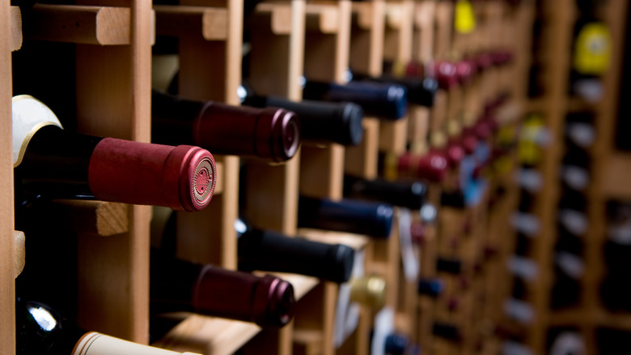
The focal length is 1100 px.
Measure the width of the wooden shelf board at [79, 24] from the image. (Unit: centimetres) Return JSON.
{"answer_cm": 1.8}
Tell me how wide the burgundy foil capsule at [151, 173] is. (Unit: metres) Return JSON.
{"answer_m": 0.027}
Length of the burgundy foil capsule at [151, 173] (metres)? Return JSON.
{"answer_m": 0.057}
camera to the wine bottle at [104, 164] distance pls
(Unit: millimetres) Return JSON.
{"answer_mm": 494}
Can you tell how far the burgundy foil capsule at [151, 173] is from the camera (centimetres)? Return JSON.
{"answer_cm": 48.4}
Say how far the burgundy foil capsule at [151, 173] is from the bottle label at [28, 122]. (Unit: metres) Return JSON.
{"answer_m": 0.081}
